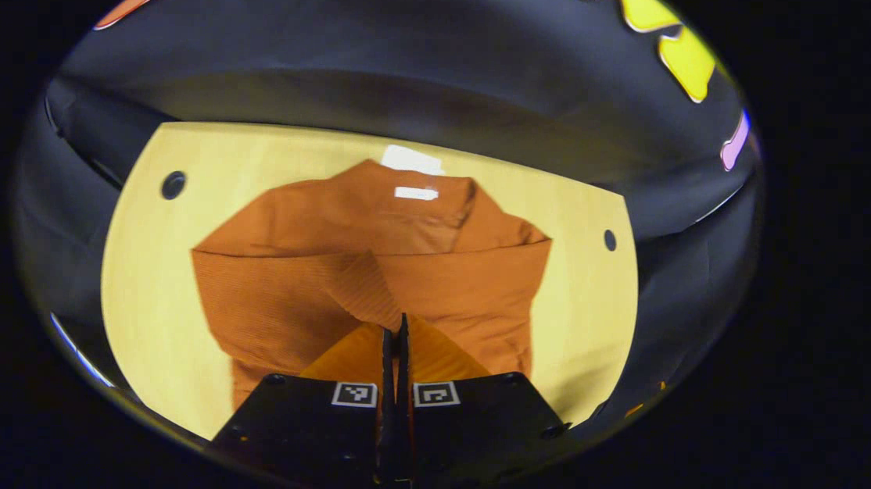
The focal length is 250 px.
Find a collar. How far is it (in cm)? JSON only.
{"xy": [416, 196], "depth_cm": 34.7}
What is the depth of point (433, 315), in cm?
28.7
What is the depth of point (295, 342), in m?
0.24
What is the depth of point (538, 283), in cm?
33.2
